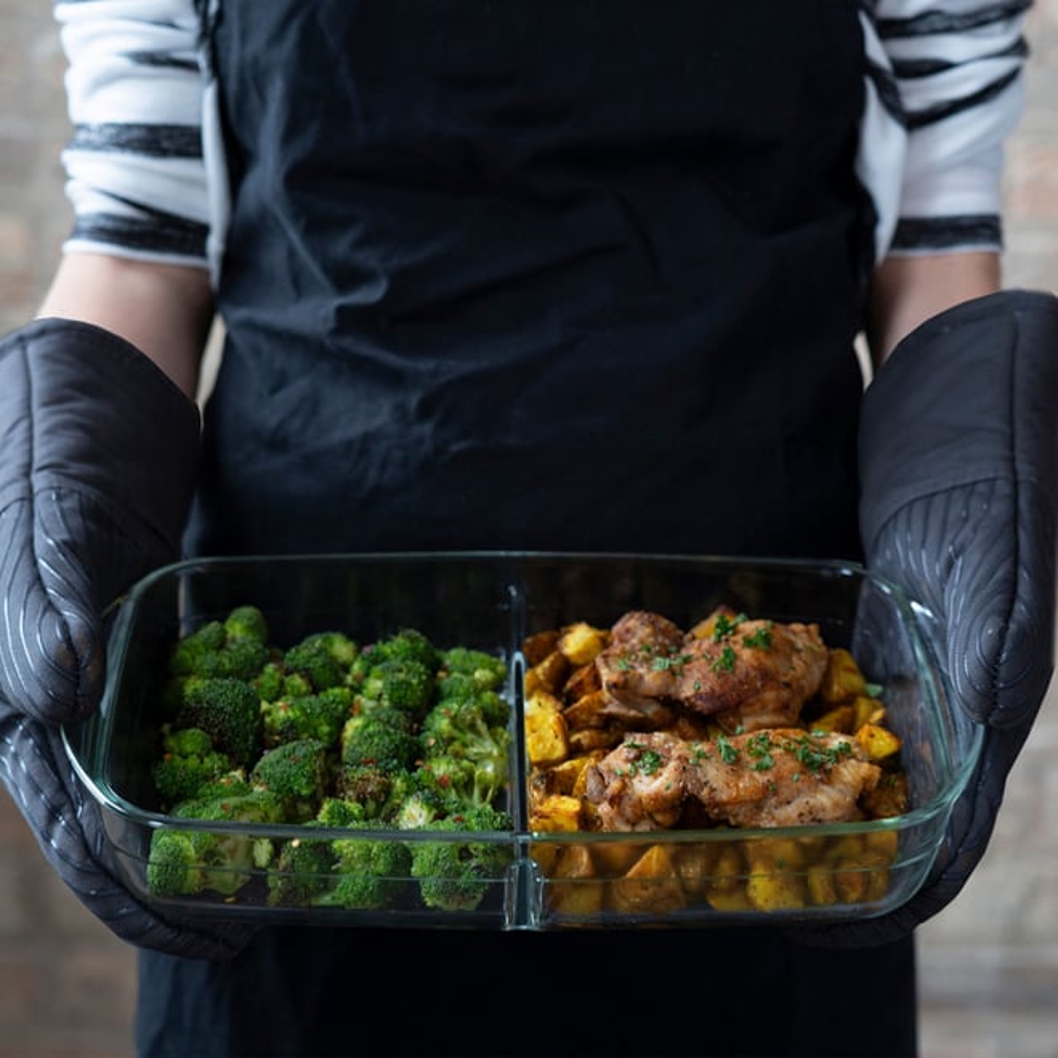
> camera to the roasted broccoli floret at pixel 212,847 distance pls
80.3 centimetres
